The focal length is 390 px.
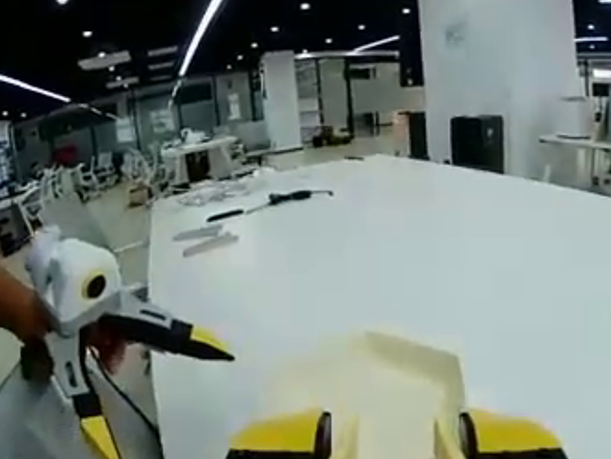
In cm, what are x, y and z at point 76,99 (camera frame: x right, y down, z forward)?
(-438.1, -235.8, 607.4)

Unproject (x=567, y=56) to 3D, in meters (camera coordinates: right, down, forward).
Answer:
(2.218, -1.607, 2.644)

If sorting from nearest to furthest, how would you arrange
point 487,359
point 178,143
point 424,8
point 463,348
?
1. point 487,359
2. point 463,348
3. point 424,8
4. point 178,143

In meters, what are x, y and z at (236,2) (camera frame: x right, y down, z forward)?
(-1.083, -2.972, 4.539)

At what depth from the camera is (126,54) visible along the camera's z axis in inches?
221.54

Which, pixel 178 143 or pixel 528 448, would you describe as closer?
pixel 528 448

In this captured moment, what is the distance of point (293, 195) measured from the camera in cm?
129.2

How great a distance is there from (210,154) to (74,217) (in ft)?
13.48

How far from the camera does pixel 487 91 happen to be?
106.80 inches

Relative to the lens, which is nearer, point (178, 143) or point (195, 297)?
point (195, 297)

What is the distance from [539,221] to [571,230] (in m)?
0.09

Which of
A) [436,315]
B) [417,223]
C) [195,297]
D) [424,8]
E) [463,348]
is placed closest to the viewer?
[463,348]

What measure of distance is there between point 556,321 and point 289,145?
5.89 metres

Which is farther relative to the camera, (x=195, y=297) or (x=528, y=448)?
(x=195, y=297)

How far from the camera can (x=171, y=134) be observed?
21.578 ft

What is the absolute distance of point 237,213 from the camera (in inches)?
47.71

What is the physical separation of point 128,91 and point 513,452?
7.55 m

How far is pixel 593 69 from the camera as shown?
488.0 cm

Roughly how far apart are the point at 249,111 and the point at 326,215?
5.86 meters

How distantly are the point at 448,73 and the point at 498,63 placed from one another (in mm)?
549

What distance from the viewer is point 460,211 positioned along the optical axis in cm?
94.0

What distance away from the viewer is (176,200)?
160.9 cm

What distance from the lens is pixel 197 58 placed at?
6.18m
